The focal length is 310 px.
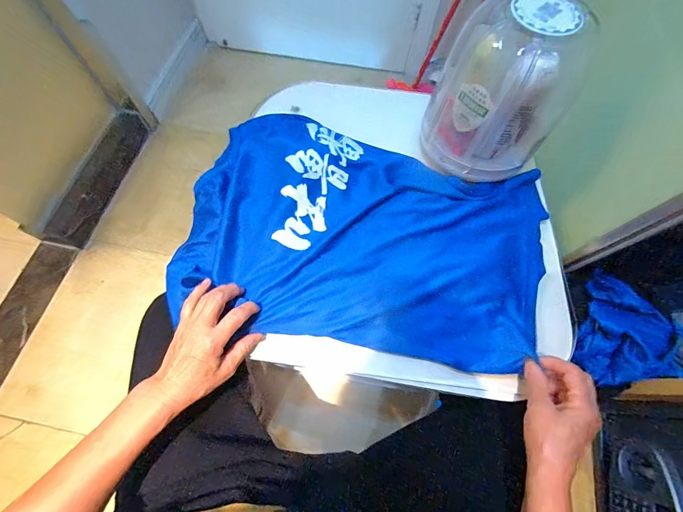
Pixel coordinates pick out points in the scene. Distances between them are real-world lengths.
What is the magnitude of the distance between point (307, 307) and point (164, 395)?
182 mm

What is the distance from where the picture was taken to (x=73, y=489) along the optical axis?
0.275 m

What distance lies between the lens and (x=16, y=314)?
80.1cm

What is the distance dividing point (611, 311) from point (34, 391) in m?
1.254

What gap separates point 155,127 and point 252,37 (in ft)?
1.666

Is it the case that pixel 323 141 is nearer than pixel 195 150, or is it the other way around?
pixel 323 141

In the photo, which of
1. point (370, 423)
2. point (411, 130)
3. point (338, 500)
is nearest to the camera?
point (338, 500)

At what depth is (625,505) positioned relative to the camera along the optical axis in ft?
1.392

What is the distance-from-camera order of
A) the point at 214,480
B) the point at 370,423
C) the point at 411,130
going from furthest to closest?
1. the point at 370,423
2. the point at 411,130
3. the point at 214,480

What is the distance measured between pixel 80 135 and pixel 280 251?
79.8 cm

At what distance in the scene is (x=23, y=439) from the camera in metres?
0.740

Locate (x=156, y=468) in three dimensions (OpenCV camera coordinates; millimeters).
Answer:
(-213, 244, 357)

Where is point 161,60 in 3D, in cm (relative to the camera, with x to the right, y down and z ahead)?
(-57.4, -62.4, 98.9)

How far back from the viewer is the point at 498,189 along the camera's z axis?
47.7 centimetres

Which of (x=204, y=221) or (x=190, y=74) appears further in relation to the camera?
(x=190, y=74)

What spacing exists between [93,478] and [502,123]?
1.953ft

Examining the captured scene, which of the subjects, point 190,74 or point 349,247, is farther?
point 190,74

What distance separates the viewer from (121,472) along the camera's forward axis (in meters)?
0.299

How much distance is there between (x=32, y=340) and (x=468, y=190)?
3.512ft

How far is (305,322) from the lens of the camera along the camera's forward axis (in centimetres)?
40.7

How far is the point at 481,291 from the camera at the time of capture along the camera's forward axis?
16.72 inches

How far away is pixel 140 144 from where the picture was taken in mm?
966

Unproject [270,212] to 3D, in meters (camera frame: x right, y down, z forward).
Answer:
(-0.101, -0.063, 0.443)
